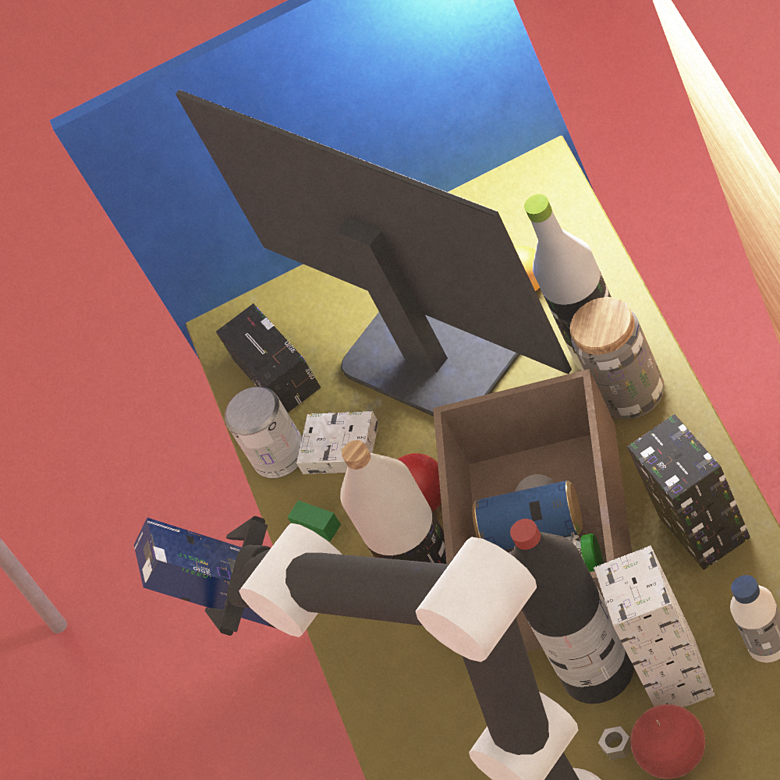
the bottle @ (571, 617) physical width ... 0.09 metres
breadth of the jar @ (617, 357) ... 0.08 metres
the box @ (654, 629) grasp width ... 0.07 metres
